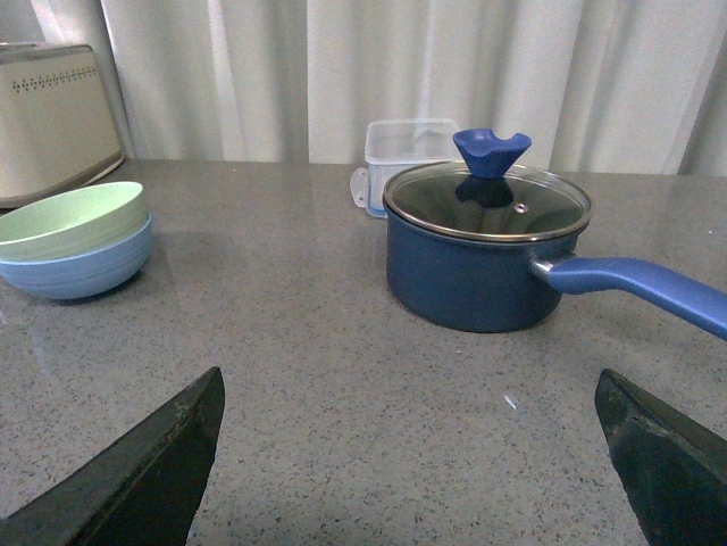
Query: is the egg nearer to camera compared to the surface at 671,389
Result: no egg in this image
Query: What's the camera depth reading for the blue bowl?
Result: 0.358 meters
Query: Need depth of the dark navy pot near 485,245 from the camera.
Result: 0.310 meters
